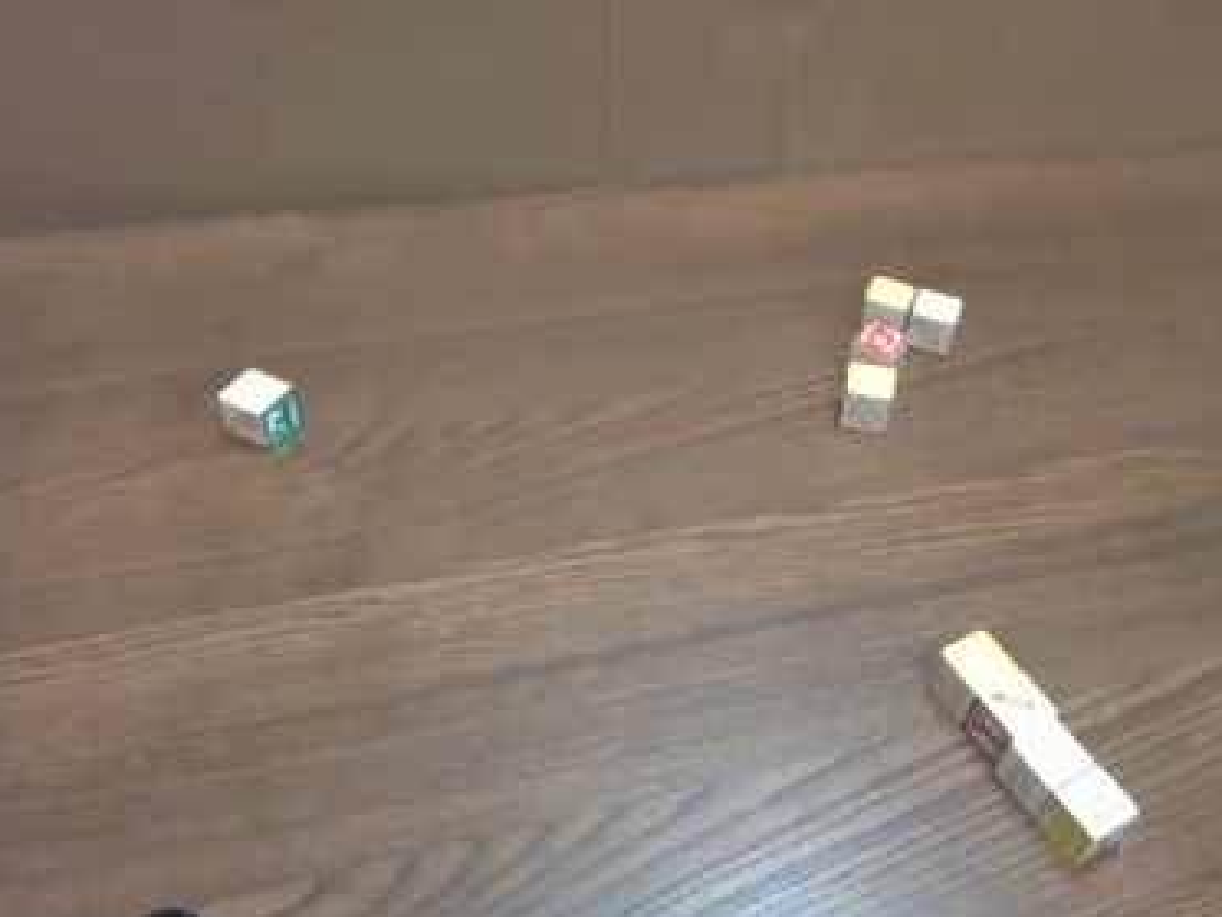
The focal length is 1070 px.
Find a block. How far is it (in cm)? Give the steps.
Position in the image: (264, 412)
Endpoints: (233, 381), (288, 437)
Size in the image = √((288 - 233)² + (437 - 381)²) = 78 px
True size ≈ 4.2 cm
Depth = focal length · true size / size in the image = 1070 · 4.2 / 78 = 57.6 cm
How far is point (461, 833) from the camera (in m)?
0.482
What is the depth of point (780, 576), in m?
0.603
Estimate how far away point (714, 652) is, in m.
0.563
